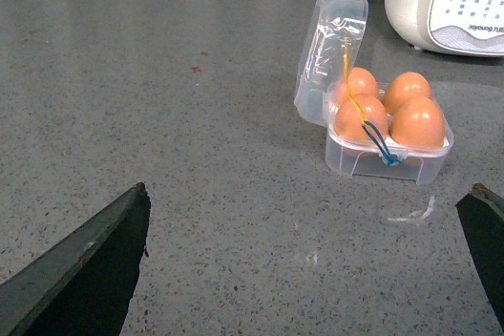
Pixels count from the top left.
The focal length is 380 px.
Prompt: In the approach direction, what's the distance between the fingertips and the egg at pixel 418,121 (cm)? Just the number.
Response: 17.4

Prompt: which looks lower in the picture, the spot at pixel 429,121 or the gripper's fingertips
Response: the gripper's fingertips

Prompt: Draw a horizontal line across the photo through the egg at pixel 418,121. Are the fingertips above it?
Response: no

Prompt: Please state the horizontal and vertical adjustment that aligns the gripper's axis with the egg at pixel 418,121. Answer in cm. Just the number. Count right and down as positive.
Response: +10.5, +7.9

